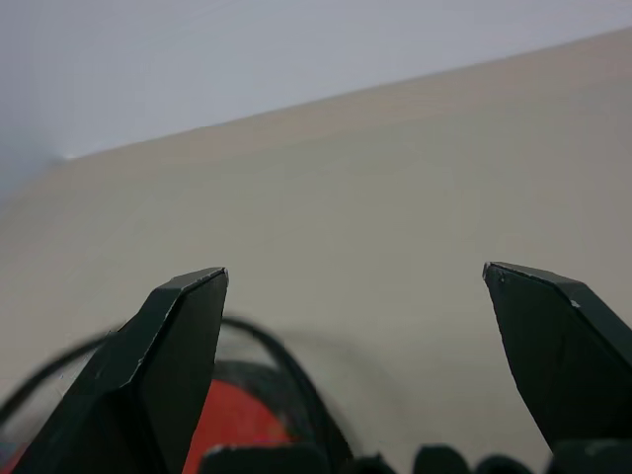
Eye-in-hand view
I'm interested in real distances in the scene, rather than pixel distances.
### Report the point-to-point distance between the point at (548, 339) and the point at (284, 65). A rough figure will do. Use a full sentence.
The vector from the point at (548, 339) to the point at (284, 65) has a length of 57 centimetres.

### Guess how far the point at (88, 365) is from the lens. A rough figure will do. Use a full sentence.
The camera sees the point at (88, 365) at a depth of 6 centimetres.

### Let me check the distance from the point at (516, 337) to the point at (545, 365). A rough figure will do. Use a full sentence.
The estimated distance from the point at (545, 365) to the point at (516, 337) is 1 centimetre.

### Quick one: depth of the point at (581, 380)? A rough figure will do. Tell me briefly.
The point at (581, 380) sits 7 centimetres from the camera.

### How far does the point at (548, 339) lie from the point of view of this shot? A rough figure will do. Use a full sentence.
The camera sees the point at (548, 339) at a depth of 8 centimetres.

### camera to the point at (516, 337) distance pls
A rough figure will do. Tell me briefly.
The point at (516, 337) is at a depth of 9 centimetres.

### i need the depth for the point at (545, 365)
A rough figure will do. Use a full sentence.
The distance from the camera to the point at (545, 365) comes out to 8 centimetres.

